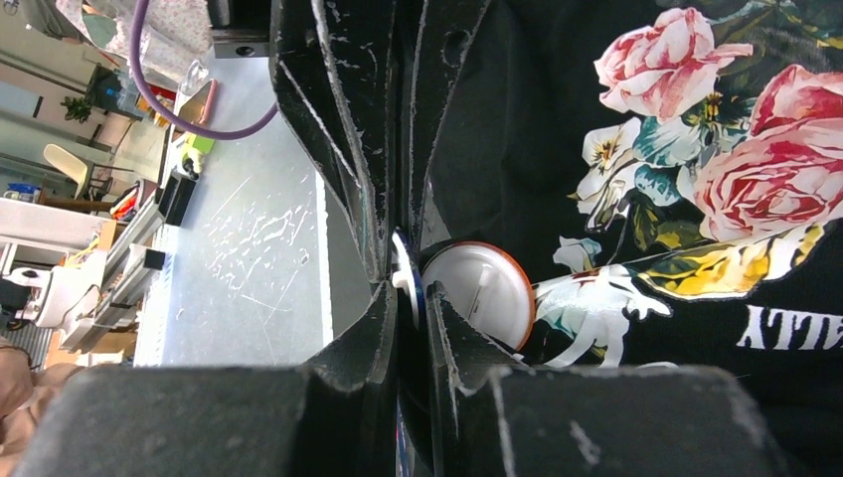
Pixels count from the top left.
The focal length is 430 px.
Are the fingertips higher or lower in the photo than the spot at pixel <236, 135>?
In the photo, the fingertips appear lower than the spot at pixel <236, 135>.
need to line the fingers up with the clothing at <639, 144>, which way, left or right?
Right, as far as I can tell.
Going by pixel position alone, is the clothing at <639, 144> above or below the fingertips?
In the picture, the clothing at <639, 144> is above the fingertips.
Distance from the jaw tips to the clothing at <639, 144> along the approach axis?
Still 67 mm.
